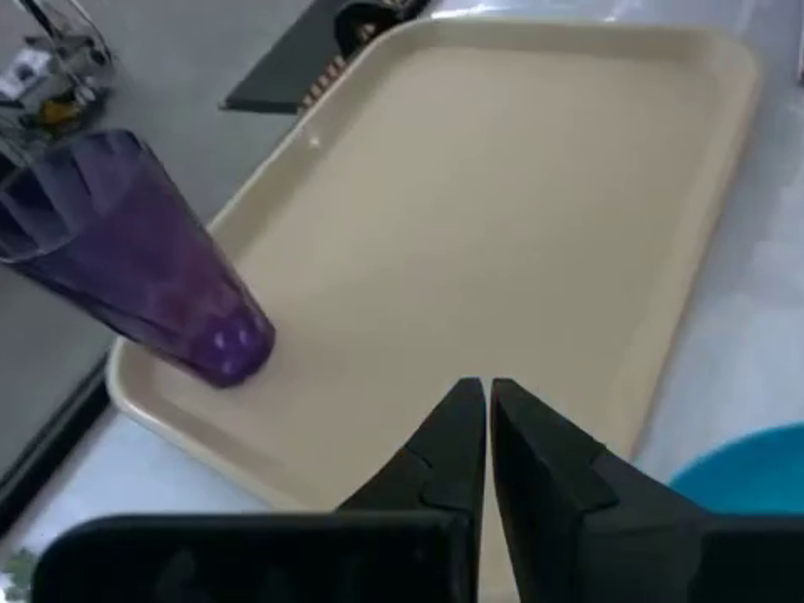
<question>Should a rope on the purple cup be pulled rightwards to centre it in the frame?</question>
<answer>yes</answer>
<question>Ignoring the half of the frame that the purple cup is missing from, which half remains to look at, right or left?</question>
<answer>left</answer>
